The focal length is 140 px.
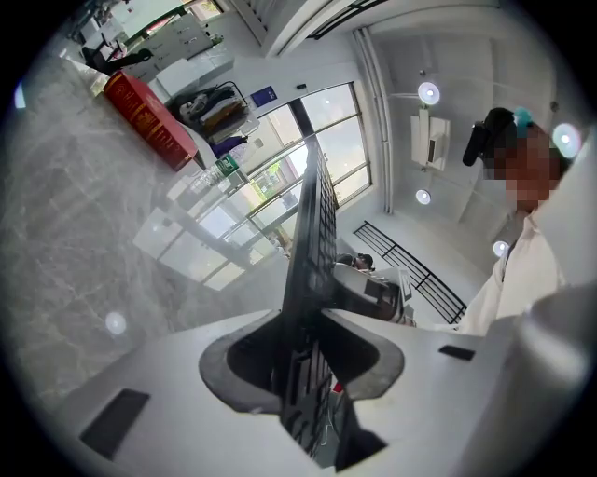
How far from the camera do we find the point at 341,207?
15.969 ft

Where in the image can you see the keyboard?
(312, 224)

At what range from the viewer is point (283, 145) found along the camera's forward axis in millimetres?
3033

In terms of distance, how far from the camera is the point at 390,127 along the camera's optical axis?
293.8 cm

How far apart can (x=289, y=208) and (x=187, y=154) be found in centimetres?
394.5

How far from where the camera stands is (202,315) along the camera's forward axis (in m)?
0.108

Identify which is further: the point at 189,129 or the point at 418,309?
the point at 418,309

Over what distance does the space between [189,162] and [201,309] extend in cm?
45.7

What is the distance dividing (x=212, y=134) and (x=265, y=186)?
5.921 feet

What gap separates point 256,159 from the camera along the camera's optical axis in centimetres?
292.1

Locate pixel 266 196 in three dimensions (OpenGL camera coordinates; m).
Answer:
(-0.867, 1.228, -3.575)

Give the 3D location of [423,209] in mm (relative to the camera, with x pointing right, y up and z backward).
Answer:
(5040, 1367, -4610)

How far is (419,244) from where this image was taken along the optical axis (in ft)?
13.848

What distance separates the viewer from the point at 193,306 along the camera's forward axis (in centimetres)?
10.6

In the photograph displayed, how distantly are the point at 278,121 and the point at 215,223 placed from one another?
11.891 feet

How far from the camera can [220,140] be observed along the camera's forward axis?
1.819m

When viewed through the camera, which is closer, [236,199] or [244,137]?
[244,137]

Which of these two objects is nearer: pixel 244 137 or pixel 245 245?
pixel 245 245
